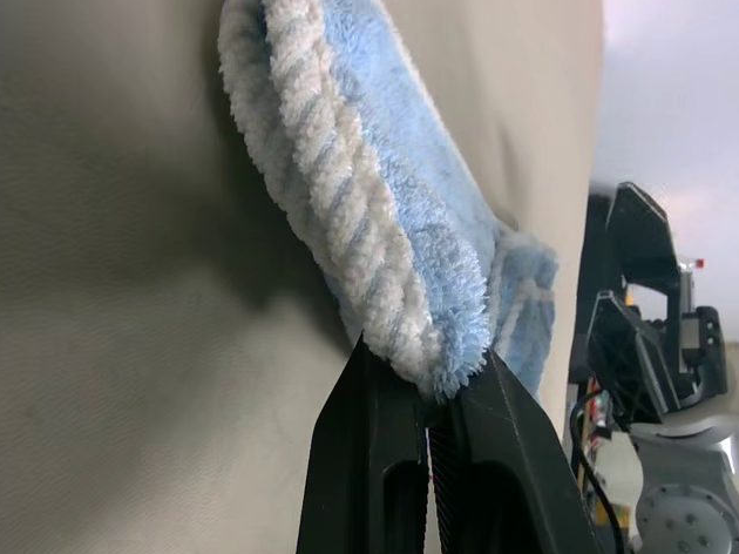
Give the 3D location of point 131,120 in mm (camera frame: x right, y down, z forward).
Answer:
(-42, -28, 81)

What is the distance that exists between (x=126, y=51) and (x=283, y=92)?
2.9cm

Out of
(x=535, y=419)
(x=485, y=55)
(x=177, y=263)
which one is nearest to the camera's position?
(x=535, y=419)

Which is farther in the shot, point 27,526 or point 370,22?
point 370,22

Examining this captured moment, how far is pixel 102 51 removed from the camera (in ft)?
0.246

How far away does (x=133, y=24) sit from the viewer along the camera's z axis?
77mm

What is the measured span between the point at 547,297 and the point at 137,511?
185 millimetres

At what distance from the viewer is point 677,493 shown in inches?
10.62

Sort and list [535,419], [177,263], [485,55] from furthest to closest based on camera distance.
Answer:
[485,55], [177,263], [535,419]

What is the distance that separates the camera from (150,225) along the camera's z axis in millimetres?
84

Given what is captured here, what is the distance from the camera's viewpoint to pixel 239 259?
104 millimetres

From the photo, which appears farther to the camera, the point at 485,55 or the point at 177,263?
the point at 485,55

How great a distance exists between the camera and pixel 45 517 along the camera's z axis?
7.7 cm

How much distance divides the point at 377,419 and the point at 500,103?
0.257m

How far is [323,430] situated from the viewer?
0.064 meters

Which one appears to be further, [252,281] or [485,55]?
[485,55]

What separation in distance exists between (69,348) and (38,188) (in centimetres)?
2.7

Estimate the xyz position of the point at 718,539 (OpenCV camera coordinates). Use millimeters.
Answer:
(199, 150, 259)

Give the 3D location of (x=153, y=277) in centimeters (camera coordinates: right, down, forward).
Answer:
(-4.1, 0.0, 8.6)

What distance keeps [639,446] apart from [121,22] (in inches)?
12.70

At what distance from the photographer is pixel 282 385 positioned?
12.1 cm

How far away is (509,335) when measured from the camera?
0.651ft
